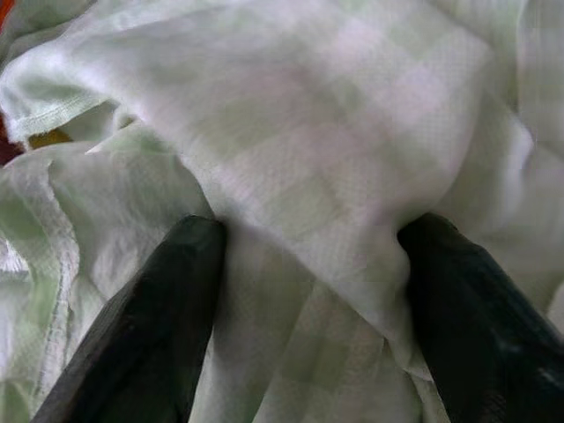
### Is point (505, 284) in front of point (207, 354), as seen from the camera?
Yes.

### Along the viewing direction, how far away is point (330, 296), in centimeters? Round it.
Looks like 8 centimeters.

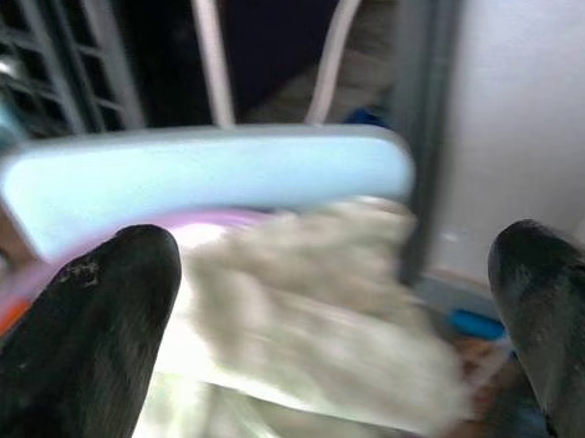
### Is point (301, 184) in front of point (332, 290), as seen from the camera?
No.

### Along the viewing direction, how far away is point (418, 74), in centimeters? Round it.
Looks like 72 centimeters.

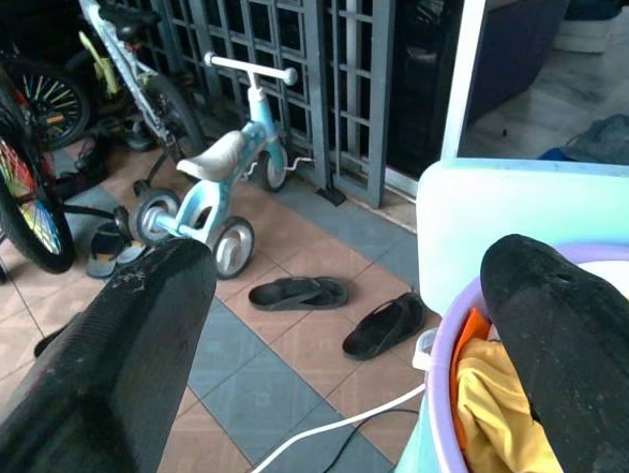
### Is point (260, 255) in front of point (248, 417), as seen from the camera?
No.

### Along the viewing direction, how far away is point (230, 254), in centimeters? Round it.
Looks like 110 centimeters.

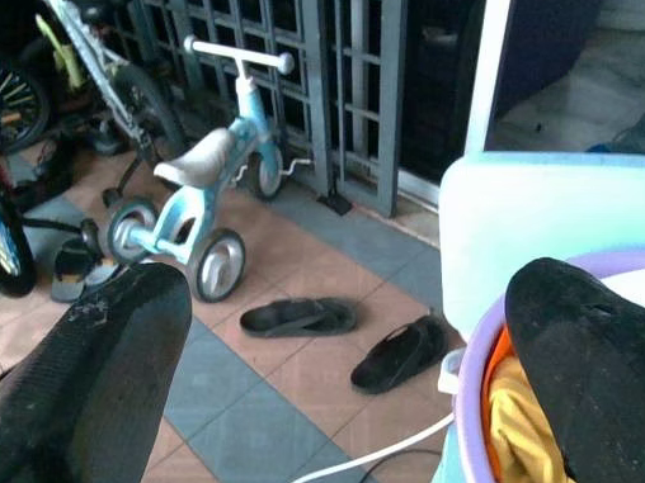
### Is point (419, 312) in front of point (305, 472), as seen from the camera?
No.

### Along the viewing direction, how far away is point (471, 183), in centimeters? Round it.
Looks like 41 centimeters.

